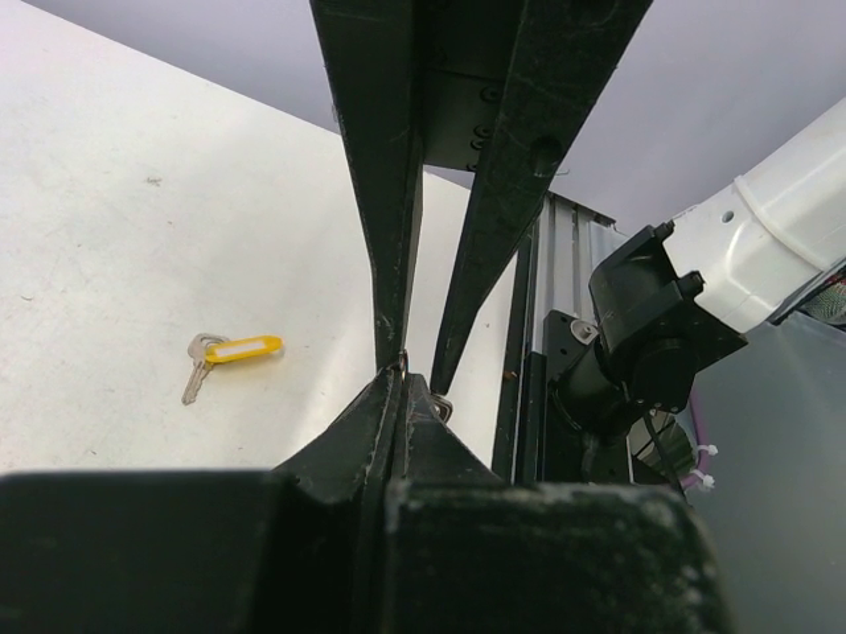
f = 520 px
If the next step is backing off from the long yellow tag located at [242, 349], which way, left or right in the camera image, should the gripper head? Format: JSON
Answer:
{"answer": "right"}
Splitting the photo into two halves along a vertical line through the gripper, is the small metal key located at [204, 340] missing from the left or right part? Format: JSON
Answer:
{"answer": "right"}
